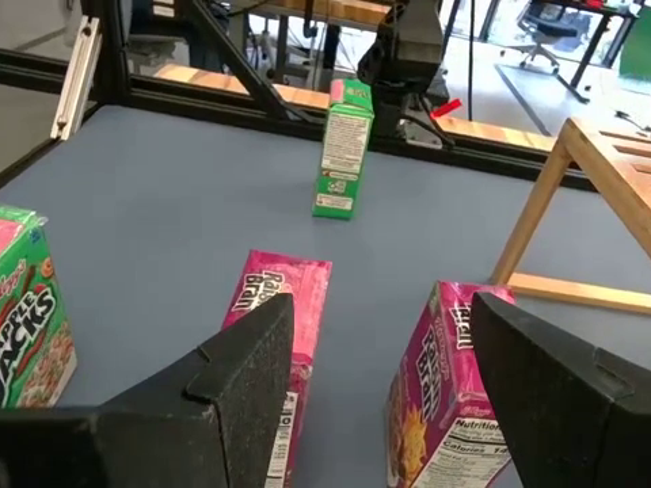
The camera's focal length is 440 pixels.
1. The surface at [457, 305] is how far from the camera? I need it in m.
0.20 meters.
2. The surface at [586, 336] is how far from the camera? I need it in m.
0.38 meters.
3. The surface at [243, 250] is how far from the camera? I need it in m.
0.41 meters.
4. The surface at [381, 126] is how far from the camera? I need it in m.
0.60 meters.
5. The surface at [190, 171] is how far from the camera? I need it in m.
0.50 meters.
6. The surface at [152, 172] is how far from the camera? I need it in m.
0.49 meters.
